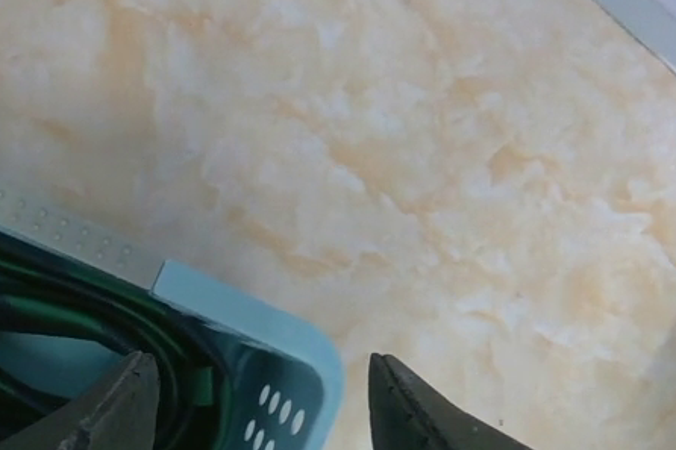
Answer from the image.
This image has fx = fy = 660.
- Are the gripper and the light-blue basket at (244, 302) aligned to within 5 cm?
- yep
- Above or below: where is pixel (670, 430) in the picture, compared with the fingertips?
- below
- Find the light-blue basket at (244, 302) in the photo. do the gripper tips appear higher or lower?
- lower
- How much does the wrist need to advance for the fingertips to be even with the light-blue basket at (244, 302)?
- 4.1 cm
